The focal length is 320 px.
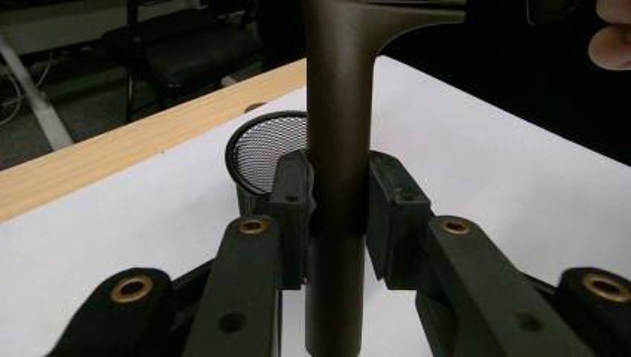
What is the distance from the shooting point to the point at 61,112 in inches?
54.37

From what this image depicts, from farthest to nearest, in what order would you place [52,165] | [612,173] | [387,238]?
[612,173] → [52,165] → [387,238]

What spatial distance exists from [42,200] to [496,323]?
1.300 ft

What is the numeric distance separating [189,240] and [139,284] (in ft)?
0.738

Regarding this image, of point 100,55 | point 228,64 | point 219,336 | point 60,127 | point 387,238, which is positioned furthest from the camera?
point 100,55

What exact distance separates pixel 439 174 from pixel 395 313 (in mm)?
170

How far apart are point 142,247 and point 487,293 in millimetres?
273

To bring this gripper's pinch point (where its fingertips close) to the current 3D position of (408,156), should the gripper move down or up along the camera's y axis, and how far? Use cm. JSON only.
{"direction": "up", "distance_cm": 2.7}

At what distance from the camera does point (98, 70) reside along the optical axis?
1.633 metres

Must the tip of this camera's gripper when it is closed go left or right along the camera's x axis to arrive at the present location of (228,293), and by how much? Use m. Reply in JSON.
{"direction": "left", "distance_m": 0.024}

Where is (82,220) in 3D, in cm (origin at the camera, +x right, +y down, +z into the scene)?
(-20.1, 3.6, 27.7)

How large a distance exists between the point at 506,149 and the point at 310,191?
0.388 meters

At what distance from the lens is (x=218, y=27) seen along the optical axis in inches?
42.92

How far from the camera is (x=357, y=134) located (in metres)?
0.082

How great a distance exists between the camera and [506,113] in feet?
1.470

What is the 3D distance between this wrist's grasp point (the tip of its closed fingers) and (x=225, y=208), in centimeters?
20.9

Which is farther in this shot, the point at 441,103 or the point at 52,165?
the point at 441,103

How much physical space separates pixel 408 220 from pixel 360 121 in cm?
2.7

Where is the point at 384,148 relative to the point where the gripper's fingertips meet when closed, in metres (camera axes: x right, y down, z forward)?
(0.071, -0.038, 0.265)

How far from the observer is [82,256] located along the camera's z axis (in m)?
0.254

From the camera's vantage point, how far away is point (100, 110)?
1410 mm

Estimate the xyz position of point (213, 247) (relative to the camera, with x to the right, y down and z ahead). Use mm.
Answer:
(-85, 57, 268)

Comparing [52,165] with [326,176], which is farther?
[52,165]

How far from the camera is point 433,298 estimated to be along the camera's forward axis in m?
0.072

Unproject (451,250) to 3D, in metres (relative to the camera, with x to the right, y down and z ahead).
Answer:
(0.028, 0.015, 0.066)

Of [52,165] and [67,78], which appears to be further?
[67,78]

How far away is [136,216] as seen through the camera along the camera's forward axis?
0.284 m
